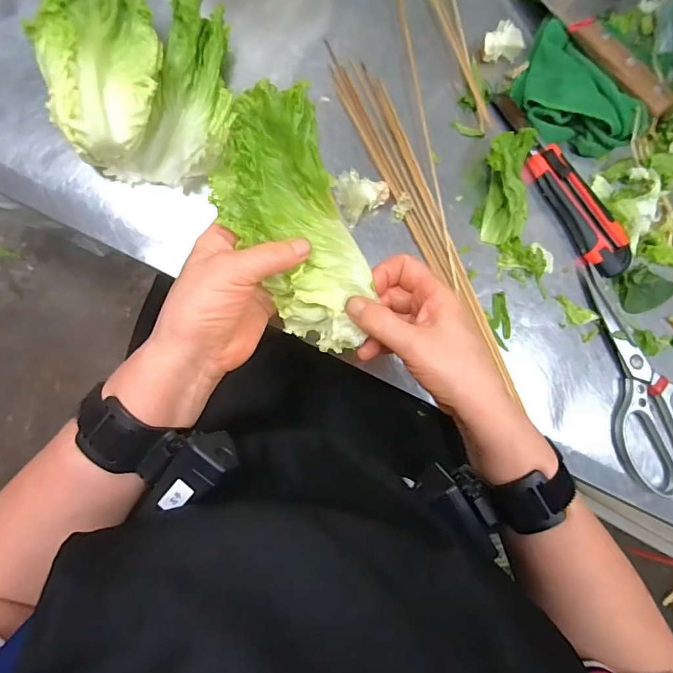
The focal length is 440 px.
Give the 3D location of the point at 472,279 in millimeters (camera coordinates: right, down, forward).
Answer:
(129, -55, 422)

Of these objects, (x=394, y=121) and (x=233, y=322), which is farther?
(x=394, y=121)

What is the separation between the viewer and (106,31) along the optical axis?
34.2 centimetres

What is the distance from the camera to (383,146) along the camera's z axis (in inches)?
17.01

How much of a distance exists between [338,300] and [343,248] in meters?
0.035

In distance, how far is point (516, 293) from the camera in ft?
1.394

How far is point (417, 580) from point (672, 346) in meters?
0.383

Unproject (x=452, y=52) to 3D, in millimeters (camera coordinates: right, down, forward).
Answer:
(119, -291, 445)

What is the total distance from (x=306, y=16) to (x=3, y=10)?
0.289 m

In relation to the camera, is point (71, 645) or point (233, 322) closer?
point (71, 645)

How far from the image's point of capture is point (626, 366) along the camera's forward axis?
17.00 inches

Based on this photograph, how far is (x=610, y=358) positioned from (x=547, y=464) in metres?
0.213

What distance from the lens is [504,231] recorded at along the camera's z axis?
1.404ft

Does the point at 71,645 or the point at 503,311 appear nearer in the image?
the point at 71,645

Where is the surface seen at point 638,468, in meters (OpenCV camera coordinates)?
(0.283, 0.123, 0.422)

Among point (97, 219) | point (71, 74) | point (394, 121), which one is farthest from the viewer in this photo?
point (394, 121)

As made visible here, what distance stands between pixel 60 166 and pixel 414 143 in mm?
329

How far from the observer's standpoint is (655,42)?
1.526 ft

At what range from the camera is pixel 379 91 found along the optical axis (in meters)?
0.438

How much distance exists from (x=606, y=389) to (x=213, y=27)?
1.637 ft

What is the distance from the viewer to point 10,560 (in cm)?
24.4

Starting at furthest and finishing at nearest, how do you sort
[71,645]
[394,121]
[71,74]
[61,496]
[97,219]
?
[394,121] → [97,219] → [71,74] → [61,496] → [71,645]

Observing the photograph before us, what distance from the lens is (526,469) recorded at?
10.96 inches
